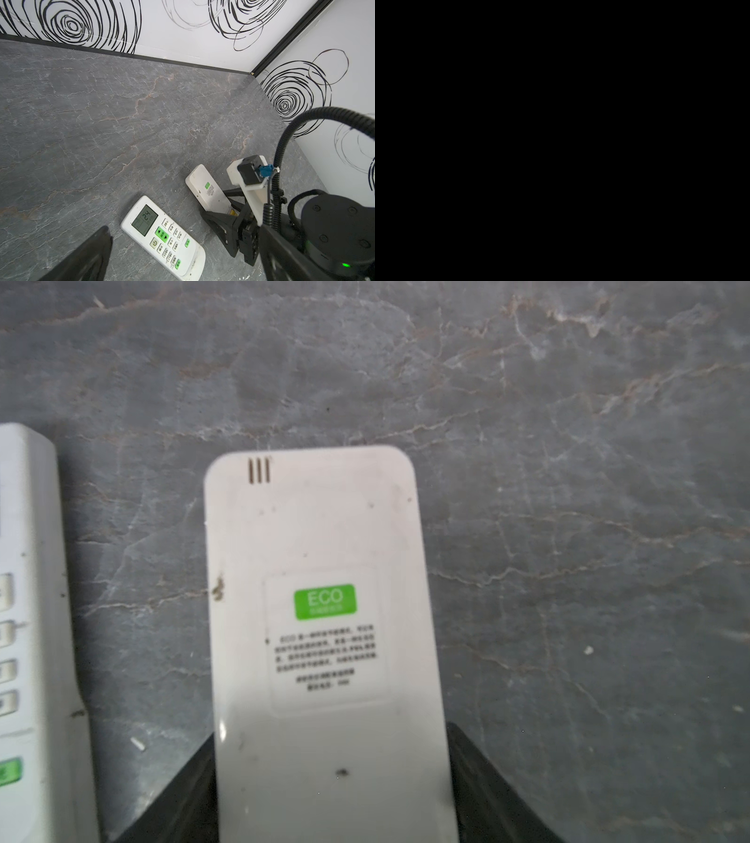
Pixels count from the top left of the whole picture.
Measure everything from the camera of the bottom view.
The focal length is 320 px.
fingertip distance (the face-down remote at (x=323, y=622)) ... 4 cm
